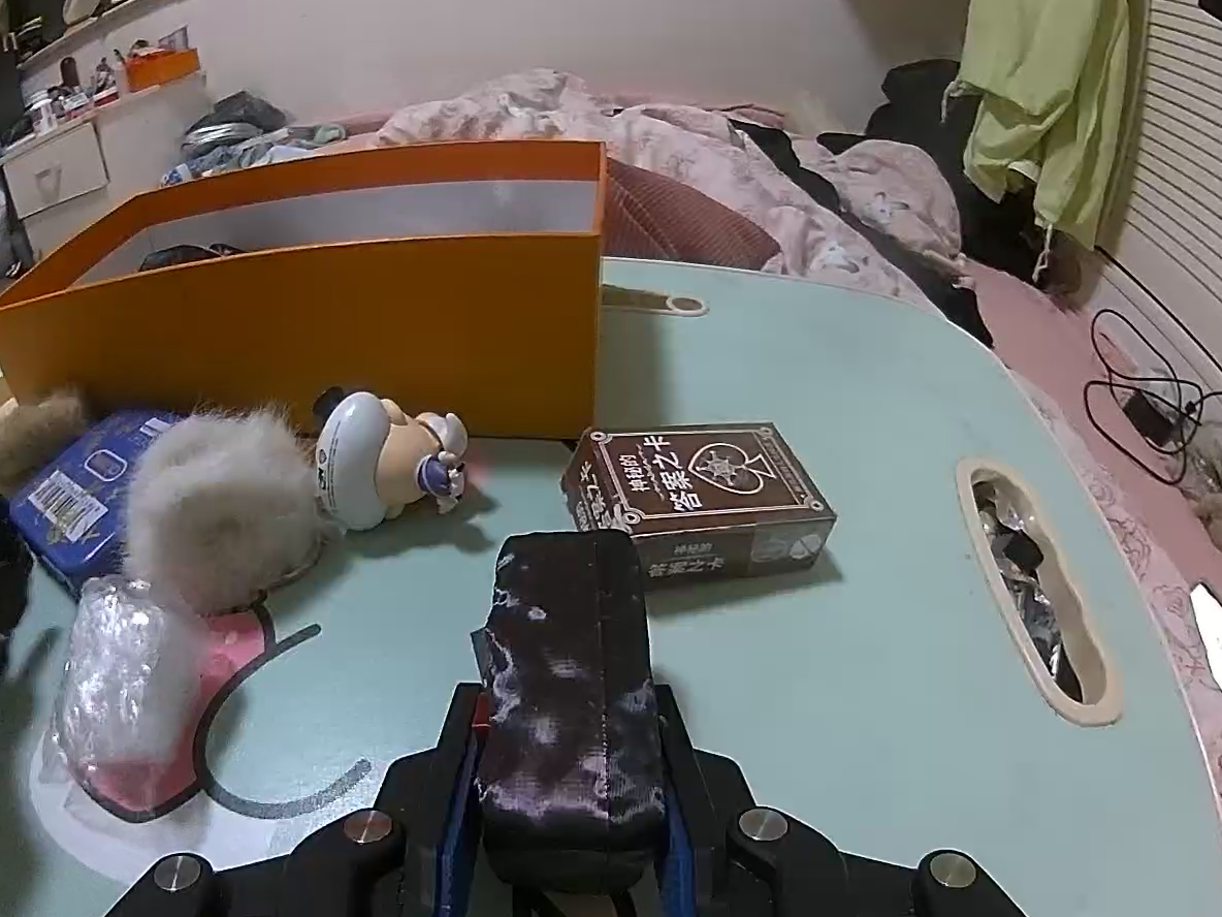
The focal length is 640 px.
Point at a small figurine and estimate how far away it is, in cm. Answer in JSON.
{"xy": [381, 462], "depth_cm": 14.7}
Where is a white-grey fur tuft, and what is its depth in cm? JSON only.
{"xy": [220, 503], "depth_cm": 12.4}
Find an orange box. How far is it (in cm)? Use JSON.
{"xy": [426, 275], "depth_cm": 14.8}
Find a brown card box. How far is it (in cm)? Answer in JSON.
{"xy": [707, 499], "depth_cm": 14.2}
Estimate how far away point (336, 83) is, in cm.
112.8
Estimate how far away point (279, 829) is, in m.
0.108
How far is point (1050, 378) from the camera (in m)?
0.526
